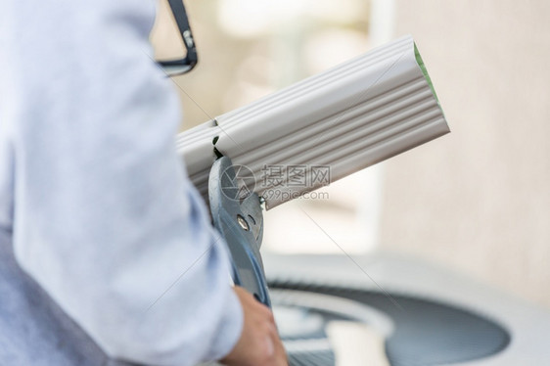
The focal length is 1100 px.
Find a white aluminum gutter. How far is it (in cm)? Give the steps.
Location: (322, 124)
Edge pixels: (187, 169), (432, 89)
Apparent span = √((432 − 187)² + (169 − 89)²) = 258 px
Actual span ≈ 23.0 cm
Depth = focal length × actual span ÷ apparent span = 1100 × 23.0 ÷ 258 = 98.1 cm
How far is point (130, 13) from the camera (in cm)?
75.9
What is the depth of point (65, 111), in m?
0.728
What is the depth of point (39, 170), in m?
0.731
